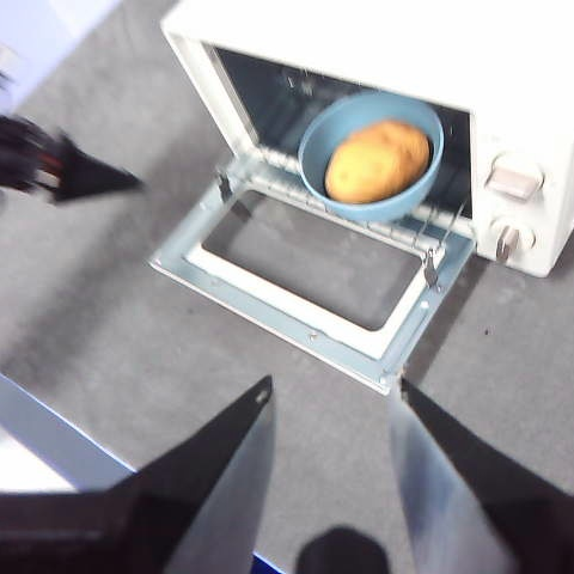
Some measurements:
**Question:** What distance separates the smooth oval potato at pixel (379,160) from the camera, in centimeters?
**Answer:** 43.5cm, roughly.

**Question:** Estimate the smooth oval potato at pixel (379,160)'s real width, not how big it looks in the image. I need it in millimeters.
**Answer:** Somewhere near 63mm.

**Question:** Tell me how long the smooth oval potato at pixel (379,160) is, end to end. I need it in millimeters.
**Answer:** It's about 93mm long.

